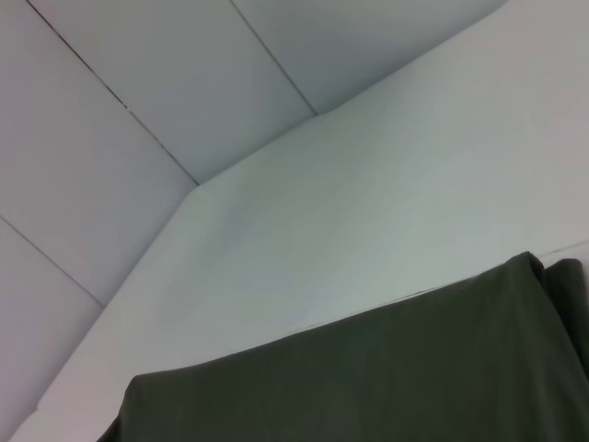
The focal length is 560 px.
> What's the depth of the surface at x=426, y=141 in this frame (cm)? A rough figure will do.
~67 cm
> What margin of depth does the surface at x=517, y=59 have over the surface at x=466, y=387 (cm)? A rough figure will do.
~33 cm
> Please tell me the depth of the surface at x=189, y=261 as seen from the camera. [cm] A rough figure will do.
~92 cm
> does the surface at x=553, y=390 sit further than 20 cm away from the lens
Yes
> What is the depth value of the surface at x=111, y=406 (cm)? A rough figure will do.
~70 cm
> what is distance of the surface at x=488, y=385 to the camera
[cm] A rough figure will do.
~34 cm
